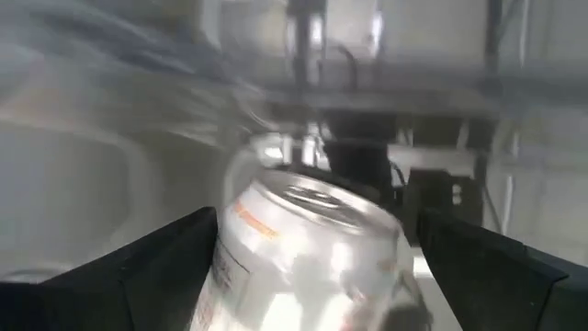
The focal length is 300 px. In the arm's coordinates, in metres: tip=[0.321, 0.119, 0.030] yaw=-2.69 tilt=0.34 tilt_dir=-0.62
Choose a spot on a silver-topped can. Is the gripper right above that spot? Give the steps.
Silver-topped can: at (303, 253)
Spot straight below the gripper: (323, 221)
Offset right in the image: about -0.004 m
Offset up in the image: about -0.006 m
Image right, in the arm's axes = (cos(yaw), sin(yaw)) = (cos(-2.69), sin(-2.69)) = (-0.900, -0.436)
Image up, in the arm's axes = (-sin(yaw), cos(yaw)) = (0.436, -0.900)
Move = offset right * image right + offset up * image up = -0.004 * (-0.900, -0.436) + (-0.006) * (0.436, -0.900) = (0.001, 0.007) m
Goal = tip + move = (0.321, 0.119) + (0.001, 0.007) = (0.322, 0.126) m
Length of the move = sqrt(0.001^2 + 0.007^2) = 0.007 m
Lined up (within 0.02 m)? 0.007 < 0.02, so yes
